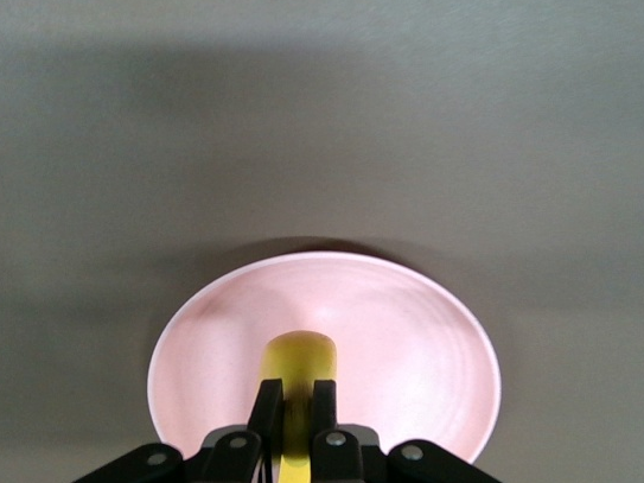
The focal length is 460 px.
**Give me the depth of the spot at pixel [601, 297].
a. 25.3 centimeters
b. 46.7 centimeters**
a

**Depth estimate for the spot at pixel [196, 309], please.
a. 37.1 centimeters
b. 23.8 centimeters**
b

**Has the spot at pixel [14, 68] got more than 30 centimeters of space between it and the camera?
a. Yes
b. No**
b

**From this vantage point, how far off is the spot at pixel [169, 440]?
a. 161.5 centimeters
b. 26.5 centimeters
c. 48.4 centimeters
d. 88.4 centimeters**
b

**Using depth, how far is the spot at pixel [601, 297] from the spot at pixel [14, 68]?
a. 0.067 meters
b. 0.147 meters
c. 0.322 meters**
c

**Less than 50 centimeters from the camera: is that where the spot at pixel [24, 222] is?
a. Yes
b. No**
a

